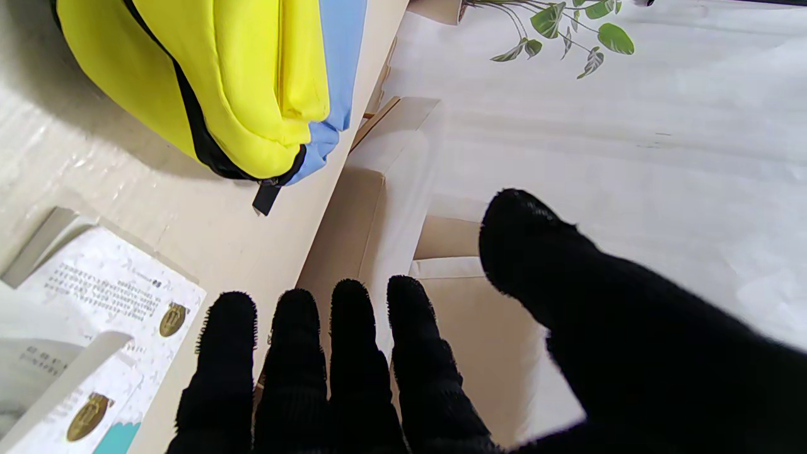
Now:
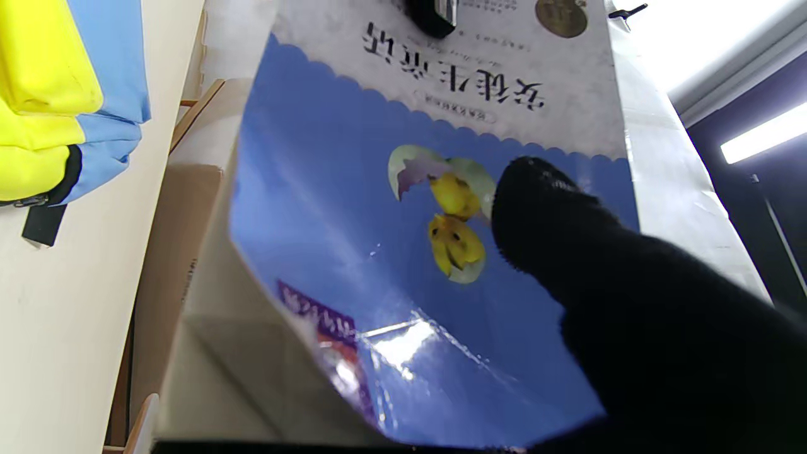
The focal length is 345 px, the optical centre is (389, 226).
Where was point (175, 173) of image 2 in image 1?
[348, 174]
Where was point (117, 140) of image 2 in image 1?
[325, 143]
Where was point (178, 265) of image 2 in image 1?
[335, 250]
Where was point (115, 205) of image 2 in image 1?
[308, 193]
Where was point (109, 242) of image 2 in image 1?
[298, 220]
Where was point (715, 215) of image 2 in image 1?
out of view
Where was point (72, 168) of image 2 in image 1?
[298, 161]
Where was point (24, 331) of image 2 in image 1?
[238, 274]
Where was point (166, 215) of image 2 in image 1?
[335, 207]
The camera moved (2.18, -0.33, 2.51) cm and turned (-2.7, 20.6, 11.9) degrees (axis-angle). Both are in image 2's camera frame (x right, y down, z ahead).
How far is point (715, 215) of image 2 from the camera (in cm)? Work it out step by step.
Same point in image 1: out of view, so can't triangulate
Depth ≈ 68.6 cm
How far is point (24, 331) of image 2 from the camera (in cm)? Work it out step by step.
Same point in image 1: (238, 274)
Lens distortion: too large to triangulate
Depth ≈ 26.0 cm
